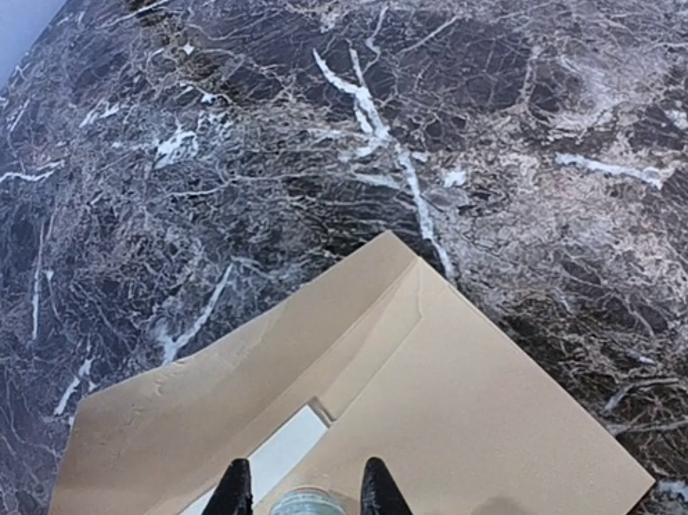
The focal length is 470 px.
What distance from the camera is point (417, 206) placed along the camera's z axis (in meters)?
0.18

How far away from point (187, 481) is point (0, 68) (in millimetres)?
574

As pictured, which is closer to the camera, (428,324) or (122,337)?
(428,324)

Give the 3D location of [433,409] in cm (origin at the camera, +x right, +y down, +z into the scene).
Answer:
(2.9, 4.8, 14.3)

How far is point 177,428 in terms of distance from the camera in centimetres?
16.5

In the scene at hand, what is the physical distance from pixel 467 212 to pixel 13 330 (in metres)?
0.27

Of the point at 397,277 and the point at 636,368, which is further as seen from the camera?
the point at 397,277

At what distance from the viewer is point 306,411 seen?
0.16 meters

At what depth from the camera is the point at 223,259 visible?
20.4 cm

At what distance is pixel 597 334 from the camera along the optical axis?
0.14 m

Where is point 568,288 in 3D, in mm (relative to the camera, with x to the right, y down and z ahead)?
(75, 11, 146)

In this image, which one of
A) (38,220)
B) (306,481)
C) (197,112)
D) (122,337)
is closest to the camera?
(306,481)

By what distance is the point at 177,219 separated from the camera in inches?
8.84

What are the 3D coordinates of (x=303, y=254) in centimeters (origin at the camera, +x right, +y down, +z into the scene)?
(-1.6, -0.1, 19.0)

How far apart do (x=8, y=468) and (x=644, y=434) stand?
30.2 centimetres

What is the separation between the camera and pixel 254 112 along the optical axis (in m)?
0.23

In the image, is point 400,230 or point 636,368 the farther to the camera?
point 400,230

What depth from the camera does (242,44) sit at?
26.4 cm

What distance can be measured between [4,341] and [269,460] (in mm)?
214

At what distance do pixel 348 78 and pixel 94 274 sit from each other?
169 mm

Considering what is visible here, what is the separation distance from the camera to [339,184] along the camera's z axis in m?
0.20

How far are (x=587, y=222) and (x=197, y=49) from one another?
0.842 feet

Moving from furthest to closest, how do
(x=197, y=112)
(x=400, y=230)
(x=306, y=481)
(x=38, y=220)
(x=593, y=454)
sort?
(x=38, y=220)
(x=197, y=112)
(x=400, y=230)
(x=306, y=481)
(x=593, y=454)
